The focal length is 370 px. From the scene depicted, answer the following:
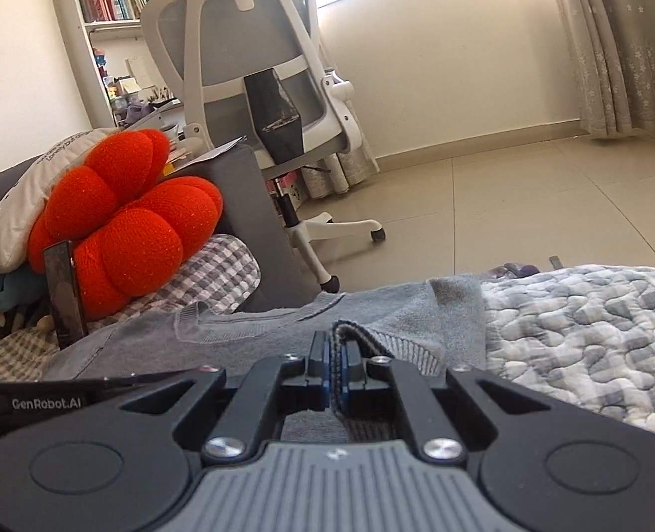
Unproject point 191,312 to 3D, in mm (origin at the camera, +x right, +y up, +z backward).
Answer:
(-153, -52, -395)

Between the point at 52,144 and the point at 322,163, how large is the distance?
1.315 m

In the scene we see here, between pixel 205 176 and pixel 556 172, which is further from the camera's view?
pixel 556 172

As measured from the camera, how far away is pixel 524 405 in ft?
0.224

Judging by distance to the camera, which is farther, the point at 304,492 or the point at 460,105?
the point at 460,105

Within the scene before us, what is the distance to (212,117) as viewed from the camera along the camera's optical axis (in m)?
0.905

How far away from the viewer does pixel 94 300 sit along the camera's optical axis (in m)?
0.453

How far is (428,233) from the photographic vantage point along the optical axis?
1260 mm

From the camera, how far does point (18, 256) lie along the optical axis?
469mm

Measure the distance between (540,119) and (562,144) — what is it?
206 mm

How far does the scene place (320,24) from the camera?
1.775 meters

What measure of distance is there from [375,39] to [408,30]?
0.190 metres

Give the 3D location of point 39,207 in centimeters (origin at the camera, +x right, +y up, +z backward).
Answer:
(-51.9, 9.9, -51.1)

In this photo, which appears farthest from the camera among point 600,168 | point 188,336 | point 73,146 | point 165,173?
point 600,168

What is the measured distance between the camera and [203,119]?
2.936ft

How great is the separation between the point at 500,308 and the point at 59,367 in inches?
19.76

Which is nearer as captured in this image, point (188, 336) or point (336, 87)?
point (188, 336)

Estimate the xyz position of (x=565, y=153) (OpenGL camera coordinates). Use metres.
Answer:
(1.146, 0.532, -1.460)

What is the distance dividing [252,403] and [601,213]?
1282 millimetres

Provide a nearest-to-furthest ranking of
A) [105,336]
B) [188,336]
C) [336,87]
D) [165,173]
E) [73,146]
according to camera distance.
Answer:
[188,336], [105,336], [73,146], [165,173], [336,87]

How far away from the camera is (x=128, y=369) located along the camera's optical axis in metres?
0.319

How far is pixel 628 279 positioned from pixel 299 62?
97.4 centimetres

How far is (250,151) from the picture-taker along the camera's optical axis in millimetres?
822
